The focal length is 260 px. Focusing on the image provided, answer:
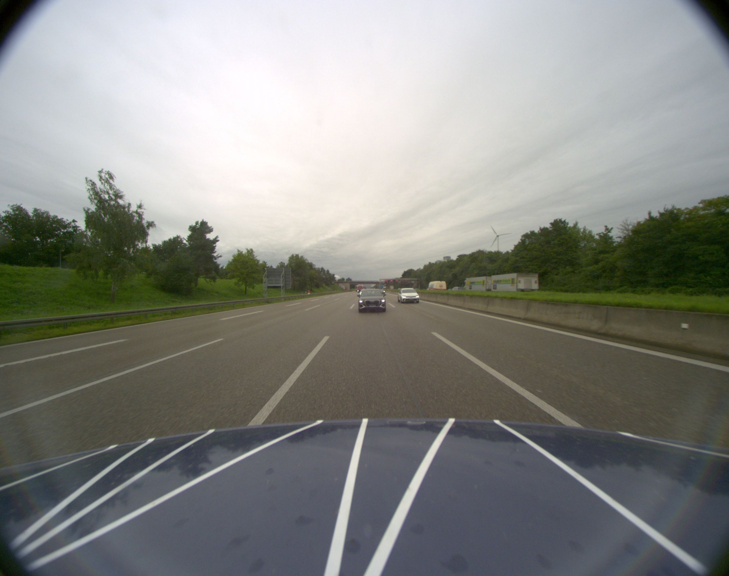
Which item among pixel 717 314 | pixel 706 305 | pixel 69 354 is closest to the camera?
pixel 717 314

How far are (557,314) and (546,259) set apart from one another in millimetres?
59706

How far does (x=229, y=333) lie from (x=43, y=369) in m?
4.83

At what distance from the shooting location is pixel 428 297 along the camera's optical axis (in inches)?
1116

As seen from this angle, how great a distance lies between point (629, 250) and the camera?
3526 centimetres

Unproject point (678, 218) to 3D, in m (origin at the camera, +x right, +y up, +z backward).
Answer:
(39.21, 9.07, -32.10)

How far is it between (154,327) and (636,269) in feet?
173

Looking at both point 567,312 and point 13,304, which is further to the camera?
point 13,304

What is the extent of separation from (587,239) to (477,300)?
184ft

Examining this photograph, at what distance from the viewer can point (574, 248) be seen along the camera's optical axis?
5212 centimetres

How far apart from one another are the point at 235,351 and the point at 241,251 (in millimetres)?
48016

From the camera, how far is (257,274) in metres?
50.7

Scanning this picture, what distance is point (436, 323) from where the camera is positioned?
442 inches

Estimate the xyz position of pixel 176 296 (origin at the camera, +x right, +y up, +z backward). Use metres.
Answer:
(-24.69, -0.65, -33.37)

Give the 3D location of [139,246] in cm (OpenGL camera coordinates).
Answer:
(-2211, 431, -2497)

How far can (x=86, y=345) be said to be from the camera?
29.5 feet

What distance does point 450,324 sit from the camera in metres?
10.9

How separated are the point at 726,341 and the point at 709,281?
1501 inches

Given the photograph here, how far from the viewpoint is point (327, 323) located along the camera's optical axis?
12838mm

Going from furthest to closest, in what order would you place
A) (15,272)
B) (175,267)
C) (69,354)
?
(175,267) > (15,272) > (69,354)

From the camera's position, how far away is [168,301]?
29581mm

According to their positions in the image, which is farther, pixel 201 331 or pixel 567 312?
pixel 201 331

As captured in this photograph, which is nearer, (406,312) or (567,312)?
(567,312)
